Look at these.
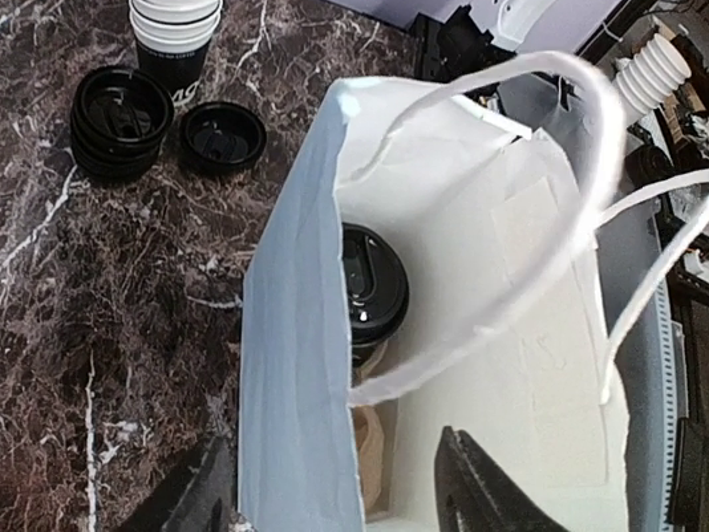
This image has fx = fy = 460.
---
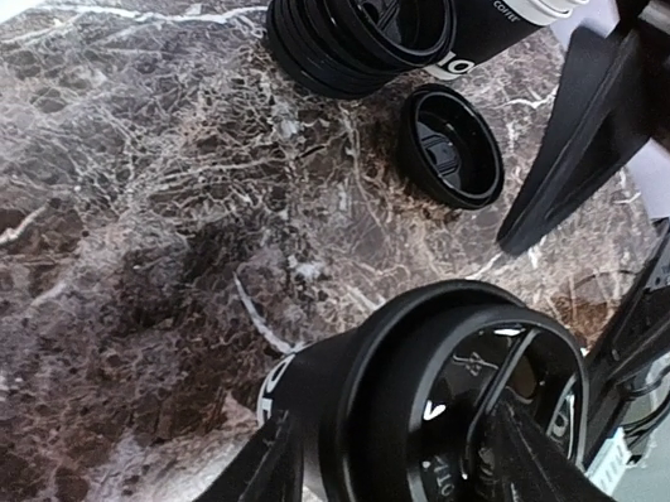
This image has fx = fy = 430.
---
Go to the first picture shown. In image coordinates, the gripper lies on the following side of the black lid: right.
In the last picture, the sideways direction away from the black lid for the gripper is left.
